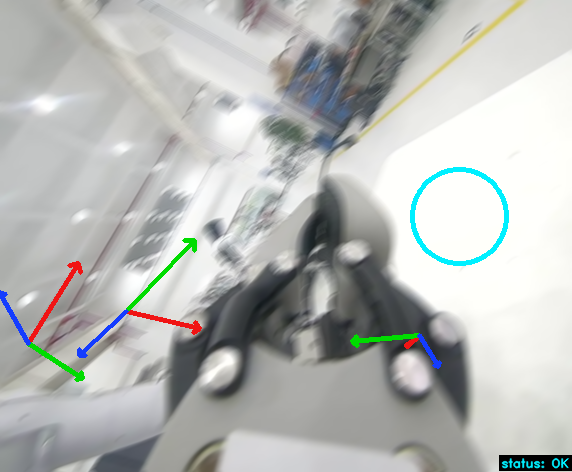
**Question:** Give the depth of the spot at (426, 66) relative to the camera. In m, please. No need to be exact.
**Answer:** Roughly 2.3 m.

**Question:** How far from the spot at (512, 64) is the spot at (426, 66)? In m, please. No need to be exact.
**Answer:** Roughly 1.4 m.

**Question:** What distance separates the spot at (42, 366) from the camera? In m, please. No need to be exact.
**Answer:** Roughly 6.4 m.

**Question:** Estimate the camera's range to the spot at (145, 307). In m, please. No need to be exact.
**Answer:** Roughly 7.5 m.

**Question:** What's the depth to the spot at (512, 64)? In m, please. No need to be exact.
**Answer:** Roughly 1.2 m.

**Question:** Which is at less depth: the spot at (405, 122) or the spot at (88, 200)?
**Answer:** The spot at (405, 122).

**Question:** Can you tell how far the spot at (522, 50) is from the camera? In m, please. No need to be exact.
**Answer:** Roughly 1.2 m.

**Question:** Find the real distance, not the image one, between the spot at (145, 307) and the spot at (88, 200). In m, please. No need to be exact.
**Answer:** Roughly 3.0 m.

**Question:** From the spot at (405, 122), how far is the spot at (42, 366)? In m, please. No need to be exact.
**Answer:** Roughly 8.3 m.

